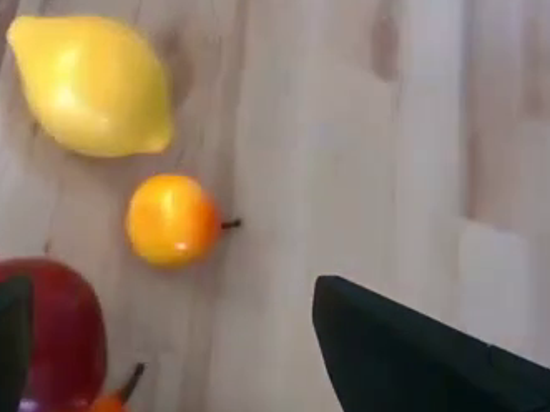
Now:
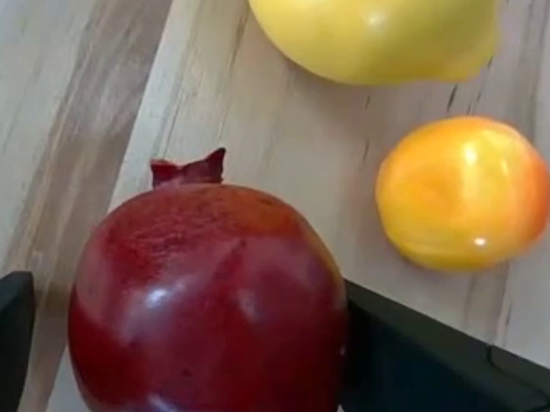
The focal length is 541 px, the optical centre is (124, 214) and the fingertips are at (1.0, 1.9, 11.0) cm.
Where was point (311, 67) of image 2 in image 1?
[76, 149]
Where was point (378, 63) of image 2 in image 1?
[110, 146]
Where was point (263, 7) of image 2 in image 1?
[41, 115]
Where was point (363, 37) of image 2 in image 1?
[99, 132]
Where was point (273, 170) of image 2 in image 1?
[62, 214]
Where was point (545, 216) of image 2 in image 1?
[213, 228]
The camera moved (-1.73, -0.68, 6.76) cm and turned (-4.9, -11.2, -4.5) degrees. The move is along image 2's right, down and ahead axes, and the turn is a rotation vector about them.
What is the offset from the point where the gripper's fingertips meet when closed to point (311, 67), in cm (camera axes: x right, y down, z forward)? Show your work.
Same point in image 1: (76, 149)
Lens distortion: small
With the camera's turn undone = (76, 149) rotated by (4.9, 11.2, 4.5) degrees = (189, 102)
Disparity in x = 189 − 311 = -122 px
Pixels from centre = 189 − 124 = 65 px
Depth = (focal length × move right − pixels from centre × move ahead) ÷ disparity = (541 × (-1.73) − 65 × 6.76) ÷ (-122) = (-935.93 − 439.4) ÷ (-122) = -1375.33 ÷ (-122) = 11.3 cm
Right of the camera = (x − centre x) × depth ÷ focal length = (311 − 124) × 11.3 ÷ 541 = 3.9 cm
Down from the camera = (y − centre y) × depth ÷ focal length = (67 − 214) × 11.3 ÷ 541 = -3.1 cm
Offset = (right, down, depth) − fingertips = (3.9, -3.1, 11.3) − (1.0, 1.9, 11.0) = (2.9, -5.0, 0.3) cm
Between the fingers? no
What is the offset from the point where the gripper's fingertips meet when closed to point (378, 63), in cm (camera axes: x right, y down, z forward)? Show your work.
Same point in image 1: (110, 146)
Lens distortion: small
With the camera's turn undone = (110, 146) rotated by (4.9, 11.2, 4.5) degrees = (225, 100)
Disparity in x = 225 − 378 = -153 px
Pixels from centre = 225 − 124 = 101 px
Depth = (focal length × move right − pixels from centre × move ahead) ÷ disparity = (541 × (-1.73) − 101 × 6.76) ÷ (-153) = (-935.93 − 682.76) ÷ (-153) = -1618.69 ÷ (-153) = 10.6 cm
Right of the camera = (x − centre x) × depth ÷ focal length = (378 − 124) × 10.6 ÷ 541 = 5.0 cm
Down from the camera = (y − centre y) × depth ÷ focal length = (63 − 214) × 10.6 ÷ 541 = -3.0 cm
Offset = (right, down, depth) − fingertips = (5.0, -3.0, 10.6) − (1.0, 1.9, 11.0) = (4.0, -4.9, -0.4) cm
Between the fingers? no
